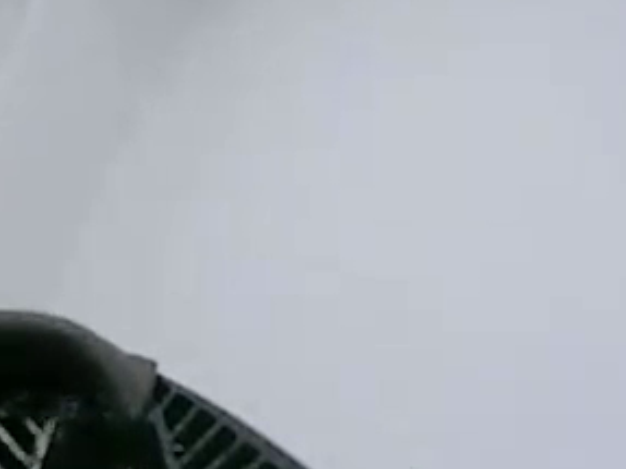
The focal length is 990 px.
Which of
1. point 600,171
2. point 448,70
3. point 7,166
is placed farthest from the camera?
point 7,166

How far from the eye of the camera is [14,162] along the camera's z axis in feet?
2.29

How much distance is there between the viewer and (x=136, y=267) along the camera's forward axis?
572 millimetres

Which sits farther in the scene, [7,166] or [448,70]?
[7,166]

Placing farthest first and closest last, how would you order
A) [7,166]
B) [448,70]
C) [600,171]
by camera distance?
[7,166], [448,70], [600,171]

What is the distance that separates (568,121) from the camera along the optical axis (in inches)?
14.38

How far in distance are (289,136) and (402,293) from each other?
14.3 cm

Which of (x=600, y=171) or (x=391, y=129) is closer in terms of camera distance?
(x=600, y=171)

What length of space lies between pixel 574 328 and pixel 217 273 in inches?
8.58

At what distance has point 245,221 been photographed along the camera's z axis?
49.7 centimetres

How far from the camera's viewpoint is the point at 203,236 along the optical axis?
0.52m

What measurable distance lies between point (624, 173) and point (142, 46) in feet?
1.46

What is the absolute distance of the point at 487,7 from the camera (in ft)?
1.41

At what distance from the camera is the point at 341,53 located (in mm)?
499

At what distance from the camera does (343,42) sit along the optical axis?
0.50 meters

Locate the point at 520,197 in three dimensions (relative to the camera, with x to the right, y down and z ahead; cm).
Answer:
(7.3, -1.3, 36.6)

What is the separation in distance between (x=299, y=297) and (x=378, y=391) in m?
0.07

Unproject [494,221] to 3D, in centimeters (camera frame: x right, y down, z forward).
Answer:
(6.5, -0.5, 37.0)

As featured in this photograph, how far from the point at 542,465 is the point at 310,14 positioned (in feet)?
1.01

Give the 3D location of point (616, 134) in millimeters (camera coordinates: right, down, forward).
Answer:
(100, -34, 346)

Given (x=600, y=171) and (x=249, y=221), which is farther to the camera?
(x=249, y=221)

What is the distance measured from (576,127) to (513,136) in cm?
2.7

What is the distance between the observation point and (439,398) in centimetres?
35.0
